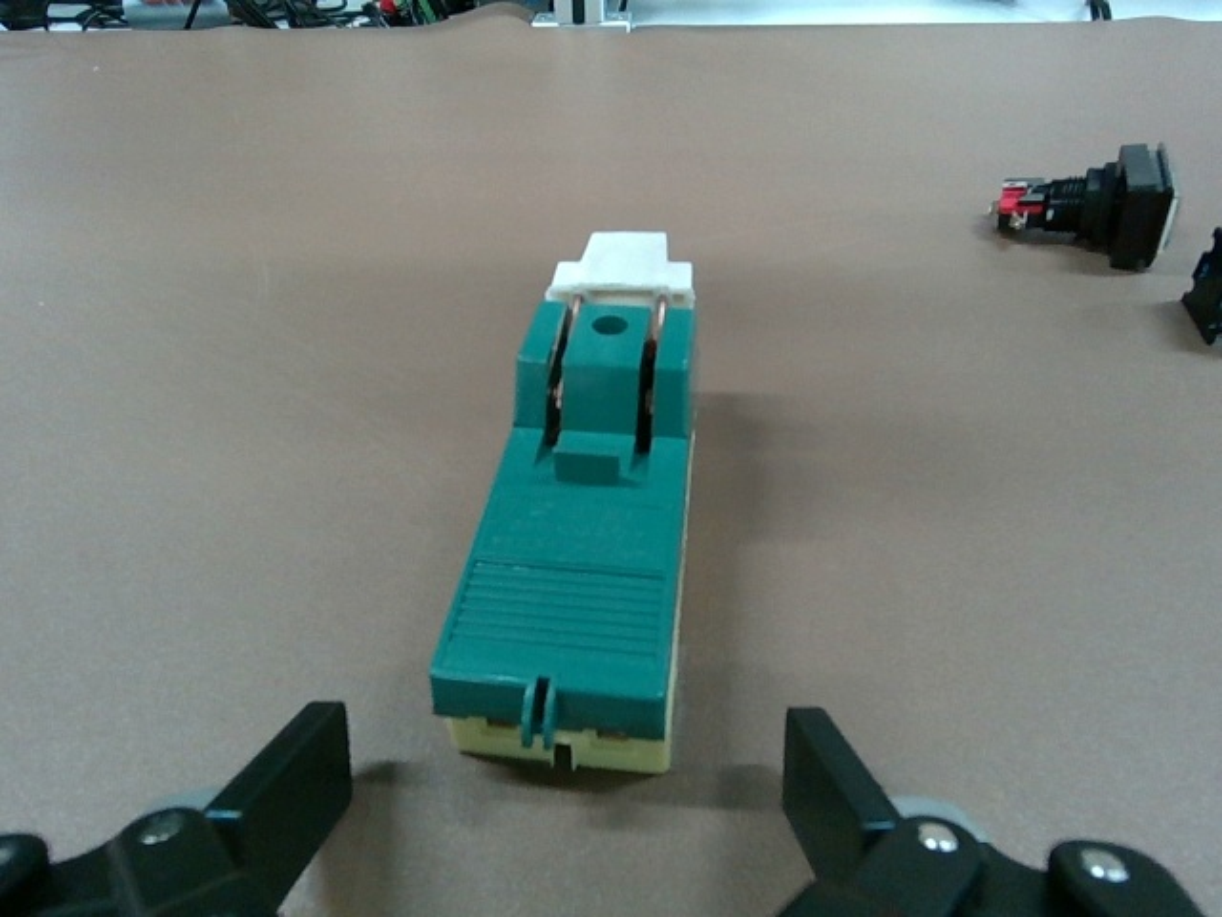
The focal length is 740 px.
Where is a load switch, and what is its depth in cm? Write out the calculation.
Pixel: (583, 554)
Endpoints: (489, 491), (687, 505)
Span in the image = sqrt((687 - 489)^2 + (505 - 491)^2) = 198 px
Real span: about 4.4 cm
Distance from the camera = focal length * real span / span in the image = 740 * 4.4 / 198 = 16.4 cm
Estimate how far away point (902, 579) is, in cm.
18.2
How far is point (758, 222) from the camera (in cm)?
33.5
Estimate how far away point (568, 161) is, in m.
0.393
